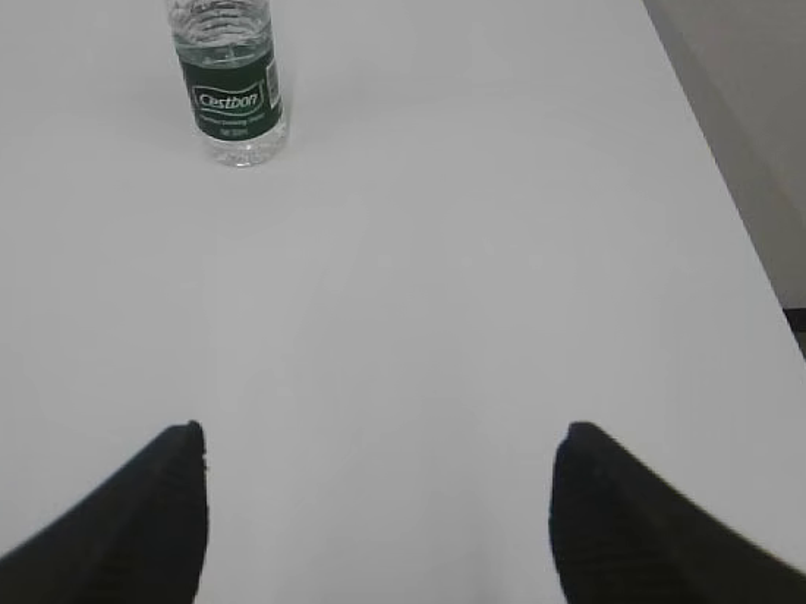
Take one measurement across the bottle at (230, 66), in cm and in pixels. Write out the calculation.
Physical size ≈ 5.4 cm
Edge pixels: (181, 74), (276, 59)
Size in the image = √((276 - 181)² + (74 - 59)²) = 96 px
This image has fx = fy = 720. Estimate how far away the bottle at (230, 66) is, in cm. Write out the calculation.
Distance = focal length × physical size / size in the image = 720 × 5.4 / 96 = 40.5 cm
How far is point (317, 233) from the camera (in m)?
0.43
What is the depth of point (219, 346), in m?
0.38
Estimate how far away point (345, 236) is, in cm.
42.7
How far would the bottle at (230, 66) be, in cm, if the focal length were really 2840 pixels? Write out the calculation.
Distance = focal length × physical size / size in the image = 2840 × 5.4 / 96 = 159.8 cm
